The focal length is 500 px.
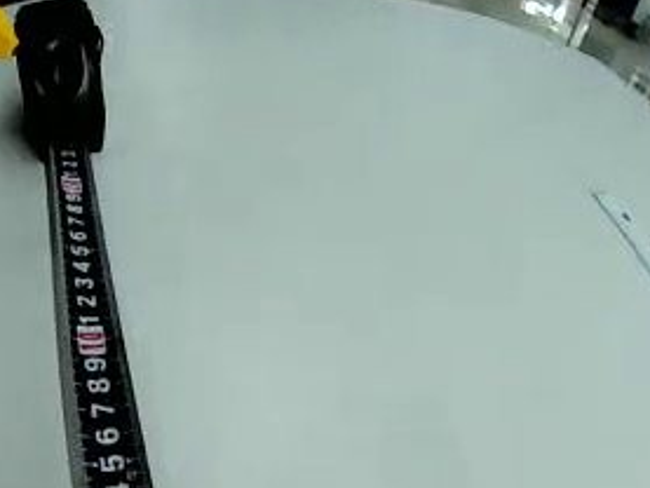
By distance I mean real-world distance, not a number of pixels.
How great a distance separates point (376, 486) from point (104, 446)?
9.5 centimetres

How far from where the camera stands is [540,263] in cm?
26.9

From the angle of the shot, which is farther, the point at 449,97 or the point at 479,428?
the point at 449,97

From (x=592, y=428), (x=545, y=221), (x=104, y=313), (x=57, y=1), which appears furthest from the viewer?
(x=545, y=221)

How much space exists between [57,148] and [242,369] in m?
0.162

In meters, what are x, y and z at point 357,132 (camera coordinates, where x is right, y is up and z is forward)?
(0.023, 0.070, 0.306)

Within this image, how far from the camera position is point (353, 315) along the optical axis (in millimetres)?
208

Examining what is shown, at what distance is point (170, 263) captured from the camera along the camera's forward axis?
0.669ft

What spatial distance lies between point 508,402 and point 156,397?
0.146 metres

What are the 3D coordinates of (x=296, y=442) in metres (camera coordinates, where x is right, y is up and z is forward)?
(-0.008, -0.068, 0.163)

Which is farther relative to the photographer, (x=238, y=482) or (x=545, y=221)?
(x=545, y=221)

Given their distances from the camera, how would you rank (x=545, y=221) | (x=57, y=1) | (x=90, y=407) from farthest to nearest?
(x=545, y=221) → (x=57, y=1) → (x=90, y=407)

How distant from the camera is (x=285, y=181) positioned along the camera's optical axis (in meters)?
0.257

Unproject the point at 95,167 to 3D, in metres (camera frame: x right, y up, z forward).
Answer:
(-0.115, 0.045, 0.239)

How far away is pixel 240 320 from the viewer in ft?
0.630

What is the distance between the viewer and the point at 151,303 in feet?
0.616

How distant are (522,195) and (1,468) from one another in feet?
1.049

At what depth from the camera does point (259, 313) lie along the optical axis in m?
0.197

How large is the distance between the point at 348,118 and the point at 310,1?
0.261 m

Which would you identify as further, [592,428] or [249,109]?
[249,109]

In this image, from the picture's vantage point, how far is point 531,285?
254 millimetres

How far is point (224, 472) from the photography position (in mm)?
149

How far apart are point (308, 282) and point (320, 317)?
1.8 cm
